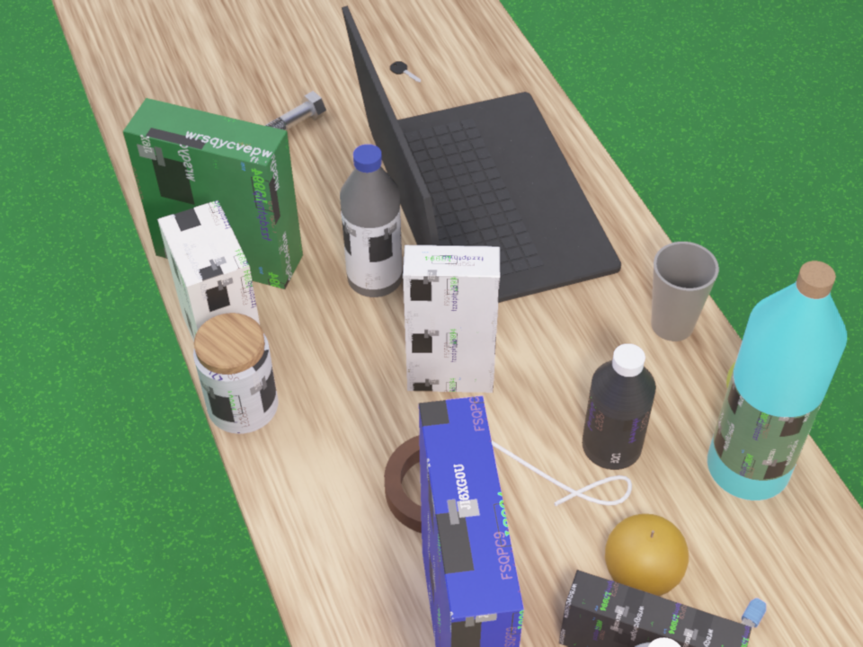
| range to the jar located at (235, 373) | 1.29 m |
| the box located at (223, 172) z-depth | 1.37 m |
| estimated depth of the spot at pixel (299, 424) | 1.38 m |
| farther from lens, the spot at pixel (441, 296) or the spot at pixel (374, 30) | the spot at pixel (374, 30) |
